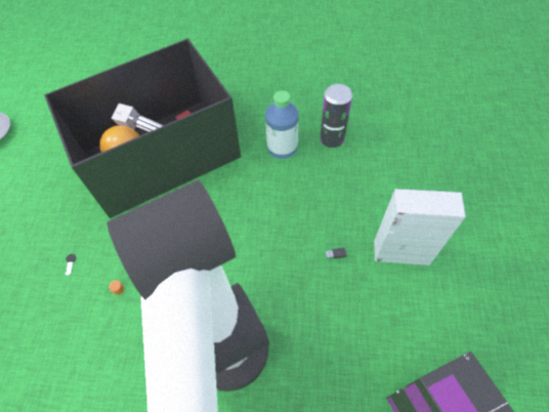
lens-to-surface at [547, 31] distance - 1061 mm.
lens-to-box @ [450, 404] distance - 454 mm.
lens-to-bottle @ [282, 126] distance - 792 mm.
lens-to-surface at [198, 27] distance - 1124 mm.
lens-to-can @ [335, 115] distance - 800 mm.
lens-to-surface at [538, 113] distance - 920 mm.
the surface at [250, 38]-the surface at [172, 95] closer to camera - The surface at [172, 95].
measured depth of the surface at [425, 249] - 689 mm.
